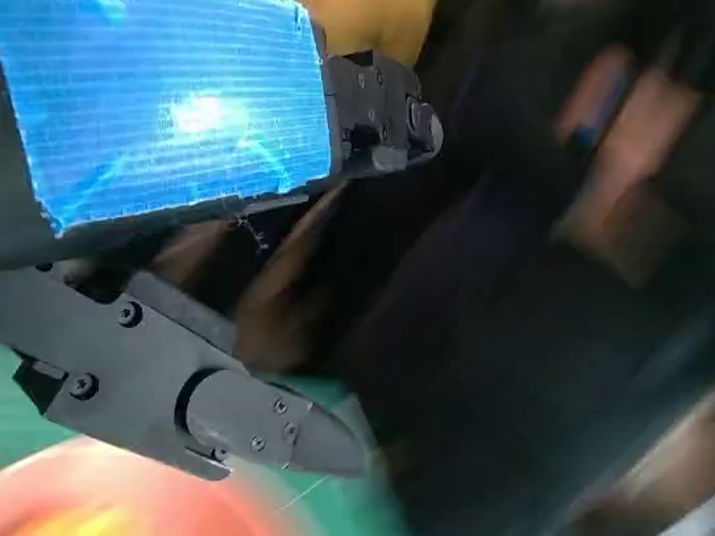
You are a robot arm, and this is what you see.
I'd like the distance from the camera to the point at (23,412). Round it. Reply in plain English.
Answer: Judging by eye, the point at (23,412) is 0.36 m from the camera.
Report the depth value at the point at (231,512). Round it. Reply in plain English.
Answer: The photo places the point at (231,512) at a depth of 0.31 m.
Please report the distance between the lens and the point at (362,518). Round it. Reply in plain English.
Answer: The distance between the lens and the point at (362,518) is 0.46 m.
